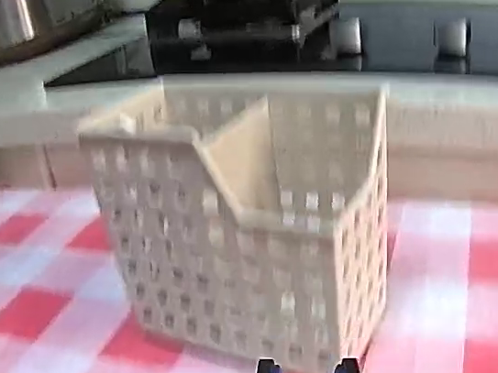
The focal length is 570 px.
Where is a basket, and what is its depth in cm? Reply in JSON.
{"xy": [258, 286], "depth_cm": 28.4}
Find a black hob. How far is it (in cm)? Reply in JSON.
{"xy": [395, 30], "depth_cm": 63.6}
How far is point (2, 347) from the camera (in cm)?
36.0
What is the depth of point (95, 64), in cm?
64.5
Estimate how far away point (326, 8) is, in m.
0.736
